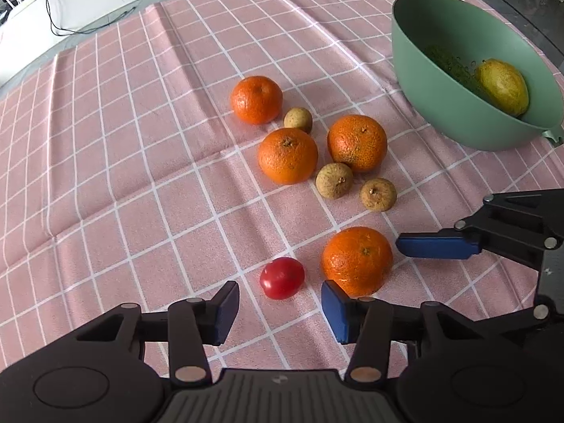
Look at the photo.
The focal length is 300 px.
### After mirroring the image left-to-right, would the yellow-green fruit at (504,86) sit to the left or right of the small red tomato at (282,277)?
left

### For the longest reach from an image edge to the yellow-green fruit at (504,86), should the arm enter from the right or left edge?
left

